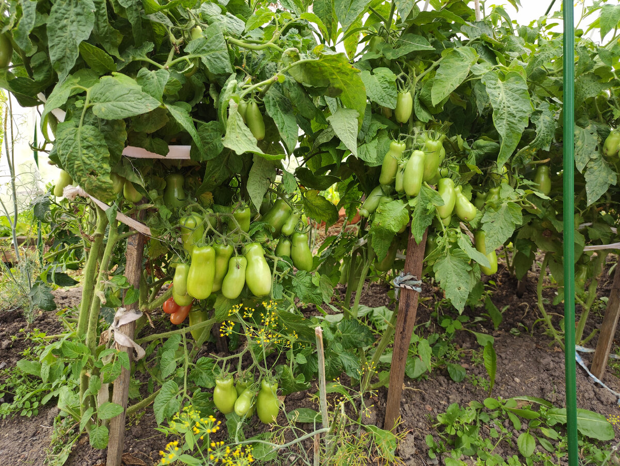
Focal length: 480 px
The actual length of the green tomato at pixel (257, 270) is close to 3.2 inches.
The true length of the serrated green leaf at pixel (508, 109), not its pixel size, is 5.2 inches.
From the look of it, the plastic tie strip at pixel (123, 337) is 31.7 inches from the camera.
Looking at the wooden stake at pixel (403, 331) and the serrated green leaf at pixel (508, 109), the one further back is the wooden stake.
